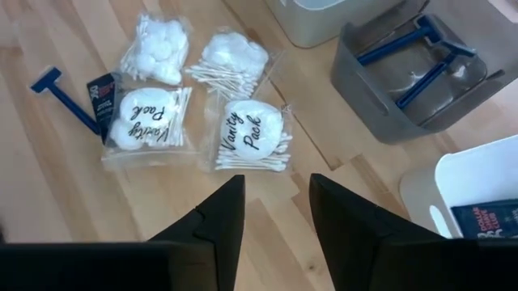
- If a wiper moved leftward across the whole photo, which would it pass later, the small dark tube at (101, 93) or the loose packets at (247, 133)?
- the small dark tube
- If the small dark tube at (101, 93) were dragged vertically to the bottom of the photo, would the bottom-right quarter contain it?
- no
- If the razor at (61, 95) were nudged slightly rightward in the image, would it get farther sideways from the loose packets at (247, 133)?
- no
